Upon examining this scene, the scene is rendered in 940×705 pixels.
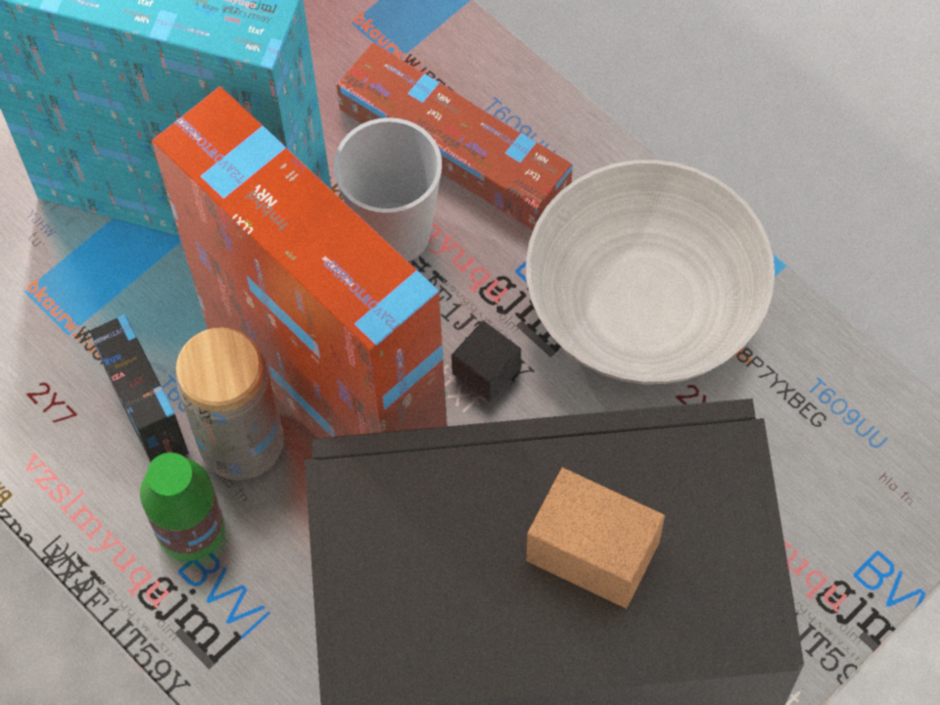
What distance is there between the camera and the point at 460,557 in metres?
1.28

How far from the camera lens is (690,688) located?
49.80 inches

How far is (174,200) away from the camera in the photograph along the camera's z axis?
1.37 metres

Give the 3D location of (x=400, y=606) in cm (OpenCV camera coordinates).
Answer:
(-4.1, 15.1, 127.0)

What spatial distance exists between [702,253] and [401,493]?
1.235 feet

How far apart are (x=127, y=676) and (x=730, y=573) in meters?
1.00

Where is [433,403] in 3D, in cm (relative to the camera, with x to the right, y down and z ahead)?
(-2.4, 3.4, 140.2)

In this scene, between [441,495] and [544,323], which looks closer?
[441,495]

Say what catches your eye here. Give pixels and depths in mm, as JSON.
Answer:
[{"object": "jar", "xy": [229, 403], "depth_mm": 1389}, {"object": "bottle", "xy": [182, 507], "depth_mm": 1413}]

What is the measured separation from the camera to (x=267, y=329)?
4.635 ft

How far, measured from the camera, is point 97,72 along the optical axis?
1396 millimetres

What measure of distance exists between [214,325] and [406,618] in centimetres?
35.1

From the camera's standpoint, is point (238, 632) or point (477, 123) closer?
point (238, 632)

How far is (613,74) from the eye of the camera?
7.446 feet

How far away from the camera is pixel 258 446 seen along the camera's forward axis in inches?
57.62

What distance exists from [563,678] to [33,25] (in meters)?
0.53

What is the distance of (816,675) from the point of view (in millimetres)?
1446

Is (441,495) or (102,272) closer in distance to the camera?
(441,495)
